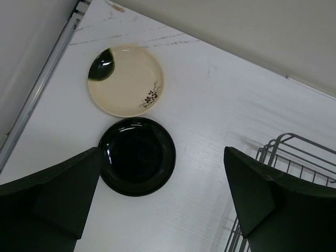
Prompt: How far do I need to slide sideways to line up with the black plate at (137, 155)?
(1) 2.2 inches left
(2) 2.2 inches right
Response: (1)

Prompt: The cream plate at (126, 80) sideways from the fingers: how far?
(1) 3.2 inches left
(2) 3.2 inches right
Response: (1)

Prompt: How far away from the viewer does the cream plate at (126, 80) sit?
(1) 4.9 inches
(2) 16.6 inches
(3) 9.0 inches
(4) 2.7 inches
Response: (2)

